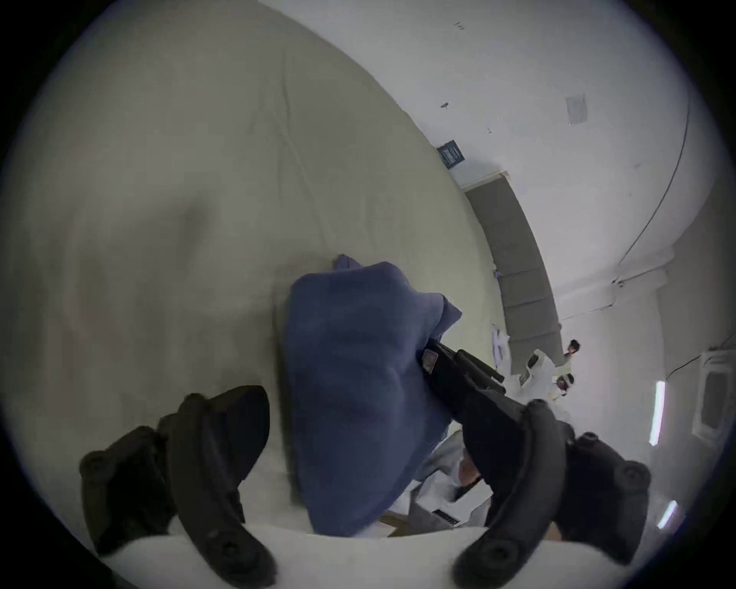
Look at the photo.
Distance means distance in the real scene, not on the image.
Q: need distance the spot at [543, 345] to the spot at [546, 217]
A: 139.6 cm
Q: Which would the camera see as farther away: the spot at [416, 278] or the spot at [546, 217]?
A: The spot at [546, 217]
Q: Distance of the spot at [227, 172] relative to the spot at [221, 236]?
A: 4.8 cm
